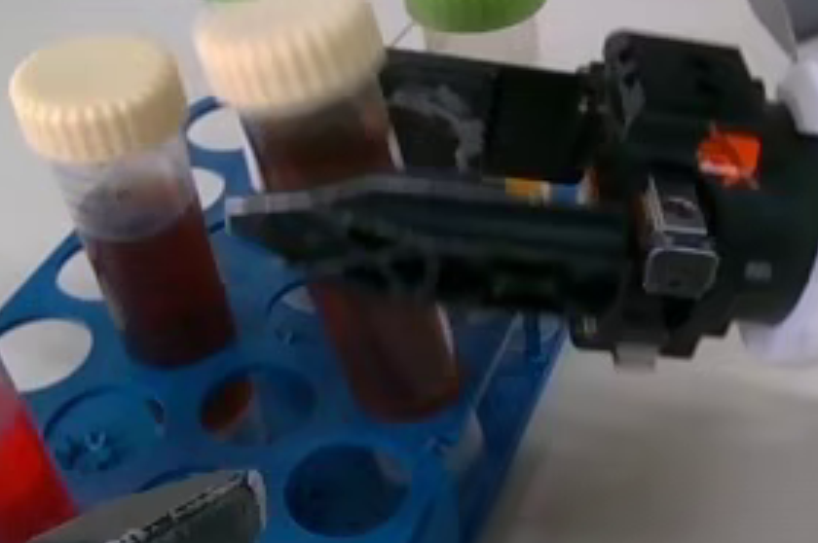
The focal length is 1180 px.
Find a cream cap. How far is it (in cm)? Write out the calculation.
Location: (94, 100)
Edge pixels: (20, 122), (177, 73)
Size in the image = sqrt((177 - 20)^2 + (122 - 73)^2) = 164 px
Actual size: about 3.3 cm
Distance = focal length * actual size / size in the image = 1180 * 3.3 / 164 = 23.7 cm
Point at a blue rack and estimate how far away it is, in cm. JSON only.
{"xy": [381, 509], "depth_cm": 26.6}
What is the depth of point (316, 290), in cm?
25.1
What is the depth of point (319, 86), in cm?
21.5
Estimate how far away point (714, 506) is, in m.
0.312
